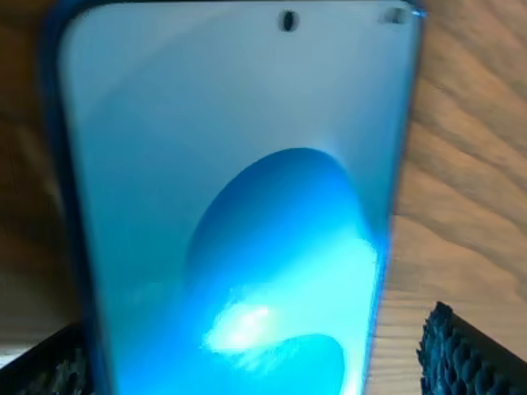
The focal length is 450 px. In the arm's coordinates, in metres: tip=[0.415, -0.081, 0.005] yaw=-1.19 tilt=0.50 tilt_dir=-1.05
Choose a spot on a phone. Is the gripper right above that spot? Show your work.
Phone: pixel (227, 89)
Where the gripper would land: (260, 328)
Offset right in the picture ≈ -0.006 m
Offset up in the picture ≈ 0.053 m
Picture right, in the arm's axes = (cos(yaw), sin(yaw)) = (cos(-1.19), sin(-1.19)) = (0.372, -0.928)
Picture up, in the arm's axes = (-sin(yaw), cos(yaw)) = (0.928, 0.372)
Move = offset right * picture right + offset up * picture up = -0.006 * (0.372, -0.928) + 0.053 * (0.928, 0.372) = (0.047, 0.025) m
Target = tip + move = (0.415, -0.081) + (0.047, 0.025) = (0.462, -0.056) m
Distance to move = sqrt(0.047^2 + 0.025^2) = 0.053 m
Lined up (within 0.02 m)? 0.053 >= 0.02, so no
